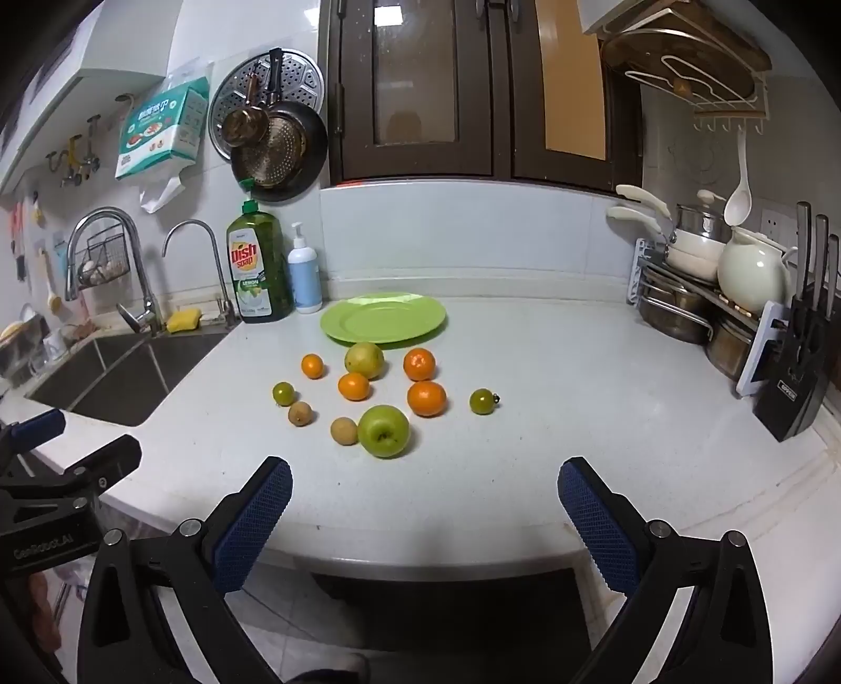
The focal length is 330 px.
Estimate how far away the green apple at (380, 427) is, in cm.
31.1
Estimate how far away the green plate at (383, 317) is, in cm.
58.9
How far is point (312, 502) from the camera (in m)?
0.257
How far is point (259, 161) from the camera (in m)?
0.509
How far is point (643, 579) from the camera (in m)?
0.048
